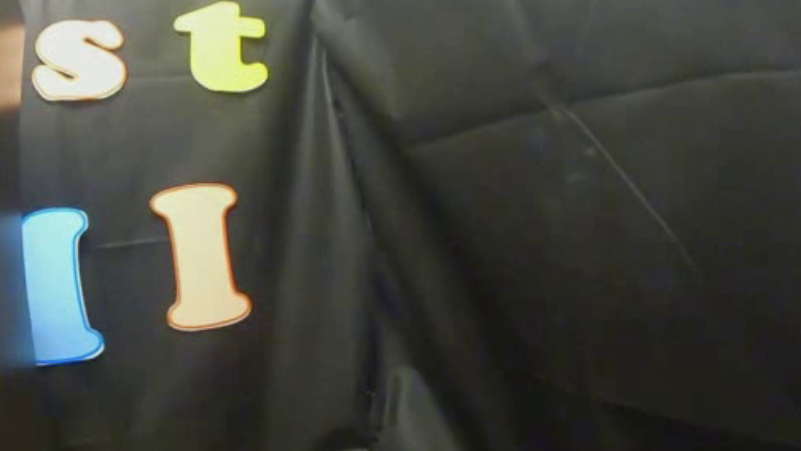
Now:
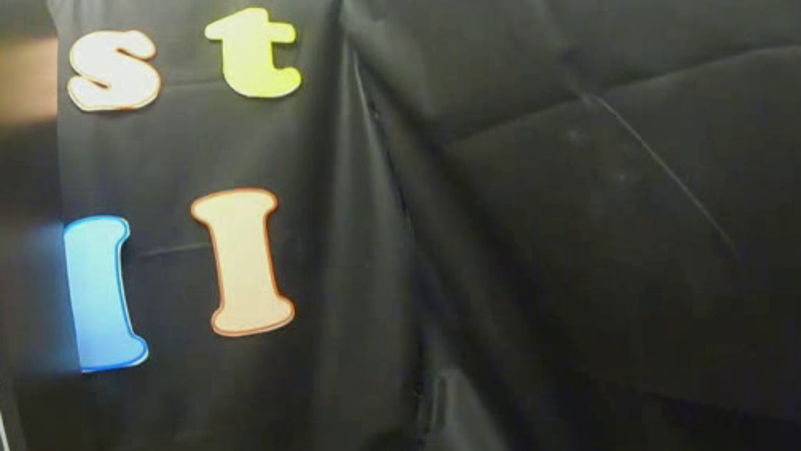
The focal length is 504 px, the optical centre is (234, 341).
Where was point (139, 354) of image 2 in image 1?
[94, 348]
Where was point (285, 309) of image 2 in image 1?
[242, 305]
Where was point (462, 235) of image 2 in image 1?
[421, 237]
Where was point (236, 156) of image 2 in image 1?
[198, 151]
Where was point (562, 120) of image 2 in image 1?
[530, 130]
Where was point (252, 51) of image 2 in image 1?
[220, 45]
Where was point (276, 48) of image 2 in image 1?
[245, 43]
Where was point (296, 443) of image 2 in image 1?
[250, 439]
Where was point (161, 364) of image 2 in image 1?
[116, 357]
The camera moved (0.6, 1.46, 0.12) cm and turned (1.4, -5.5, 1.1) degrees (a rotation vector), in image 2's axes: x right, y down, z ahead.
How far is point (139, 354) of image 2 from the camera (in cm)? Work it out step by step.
In image 1: (94, 348)
Lens distortion: small
Without the rotation = (94, 348) rotated by (-1.4, 5.5, -1.1) degrees = (145, 362)
Disparity in y = 362 - 354 = 8 px, too small to triangulate
Estimated depth: about 85.6 cm
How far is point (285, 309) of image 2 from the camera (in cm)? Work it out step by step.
In image 1: (242, 305)
Lens distortion: small
Without the rotation = (242, 305) rotated by (-1.4, 5.5, -1.1) degrees = (290, 317)
Disparity in y = 317 - 309 = 8 px, too small to triangulate
Estimated depth: about 97.6 cm
